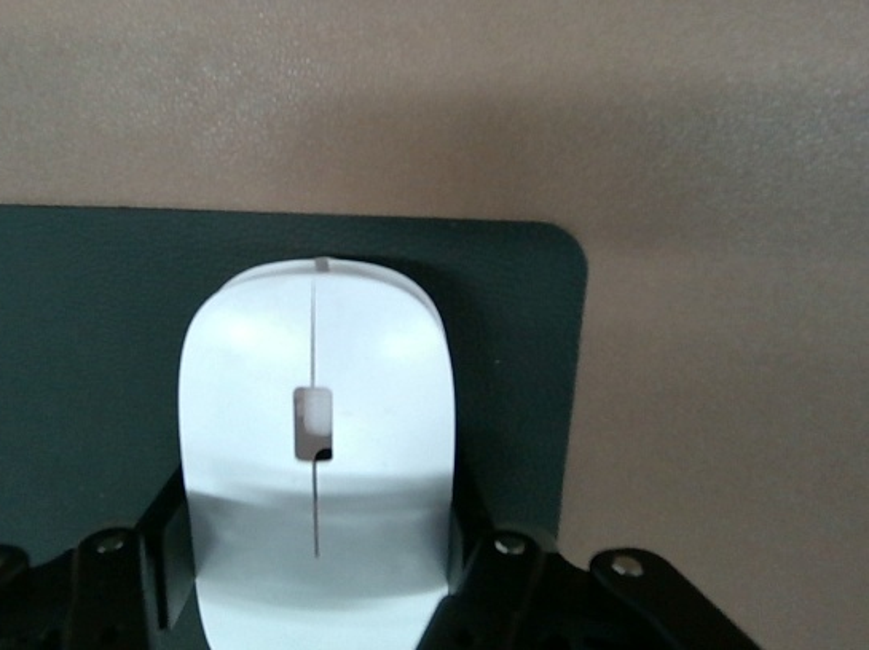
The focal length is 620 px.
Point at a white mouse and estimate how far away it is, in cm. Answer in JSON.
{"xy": [318, 386], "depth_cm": 12.7}
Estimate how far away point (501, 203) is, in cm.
13.6
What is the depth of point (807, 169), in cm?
12.7
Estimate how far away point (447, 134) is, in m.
0.134
